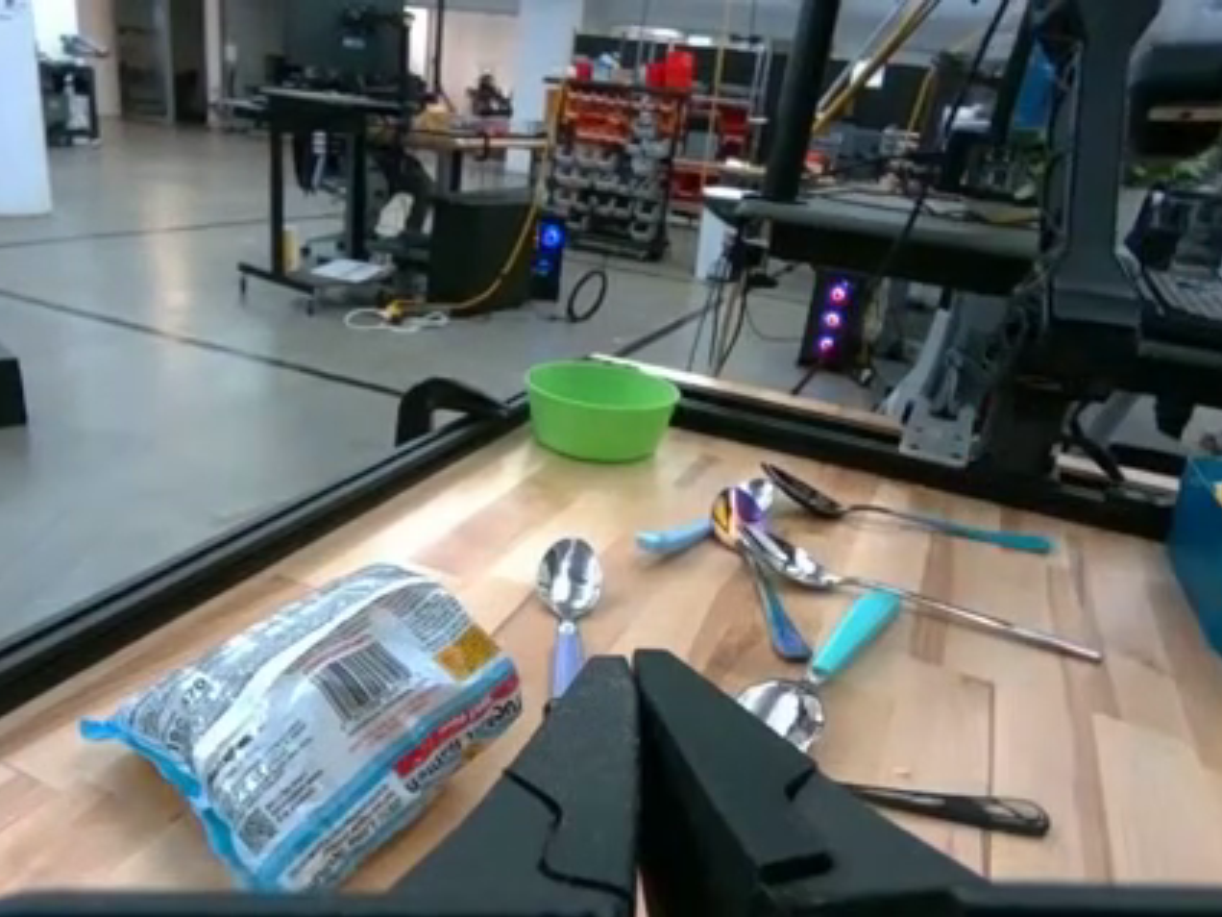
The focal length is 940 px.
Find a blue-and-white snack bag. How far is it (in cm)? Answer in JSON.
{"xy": [324, 716], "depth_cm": 30.2}
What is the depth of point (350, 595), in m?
0.338
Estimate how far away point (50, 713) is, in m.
0.366
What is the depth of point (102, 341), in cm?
364.6
